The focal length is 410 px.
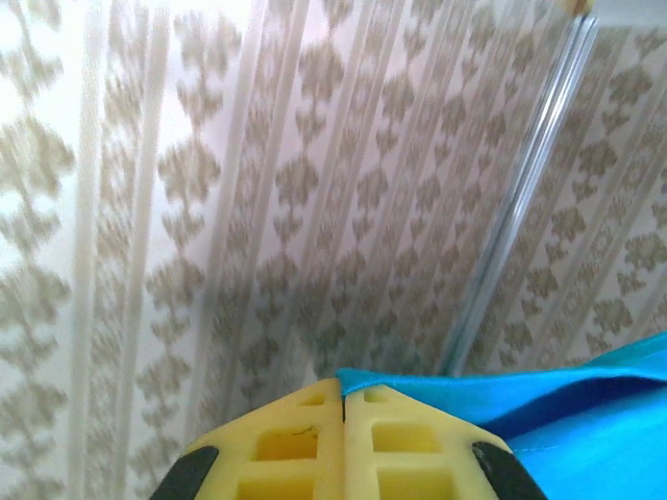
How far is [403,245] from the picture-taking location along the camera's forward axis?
0.726 meters

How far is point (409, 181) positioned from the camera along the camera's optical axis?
665 millimetres

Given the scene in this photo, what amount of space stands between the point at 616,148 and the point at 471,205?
0.279m

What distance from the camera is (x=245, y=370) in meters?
0.605

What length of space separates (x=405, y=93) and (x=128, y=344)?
1.606ft

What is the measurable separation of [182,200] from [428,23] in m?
0.407

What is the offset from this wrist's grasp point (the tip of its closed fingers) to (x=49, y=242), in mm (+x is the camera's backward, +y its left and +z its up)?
(-280, 270, 42)

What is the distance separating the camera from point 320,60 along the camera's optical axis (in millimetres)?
474

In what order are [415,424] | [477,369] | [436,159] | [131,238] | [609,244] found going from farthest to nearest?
[477,369]
[609,244]
[436,159]
[131,238]
[415,424]

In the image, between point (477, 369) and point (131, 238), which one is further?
point (477, 369)

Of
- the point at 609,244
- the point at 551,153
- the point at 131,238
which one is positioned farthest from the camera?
the point at 551,153

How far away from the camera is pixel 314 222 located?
57.2cm

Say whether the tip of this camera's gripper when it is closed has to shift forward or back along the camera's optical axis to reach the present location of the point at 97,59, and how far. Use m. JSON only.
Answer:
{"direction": "forward", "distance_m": 0.247}

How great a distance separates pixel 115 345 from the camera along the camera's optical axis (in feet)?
1.500

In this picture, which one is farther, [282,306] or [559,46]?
[559,46]

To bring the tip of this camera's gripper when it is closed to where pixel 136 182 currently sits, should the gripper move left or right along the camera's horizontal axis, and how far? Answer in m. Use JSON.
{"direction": "left", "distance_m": 0.202}

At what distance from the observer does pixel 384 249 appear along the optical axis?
697 mm

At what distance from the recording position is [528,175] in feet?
2.793

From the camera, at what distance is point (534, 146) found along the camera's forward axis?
839 mm

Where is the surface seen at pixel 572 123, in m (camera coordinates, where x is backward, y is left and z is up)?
(-0.803, -0.470, 0.254)

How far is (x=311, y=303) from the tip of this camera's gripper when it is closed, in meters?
0.547

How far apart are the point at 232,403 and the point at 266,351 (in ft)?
0.311

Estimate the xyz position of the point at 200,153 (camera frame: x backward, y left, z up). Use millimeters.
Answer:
(-430, 145, 103)

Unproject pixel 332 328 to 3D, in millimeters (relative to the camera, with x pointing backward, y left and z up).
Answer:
(-698, 7, -134)

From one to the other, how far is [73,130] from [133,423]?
368mm

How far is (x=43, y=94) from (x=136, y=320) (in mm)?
247
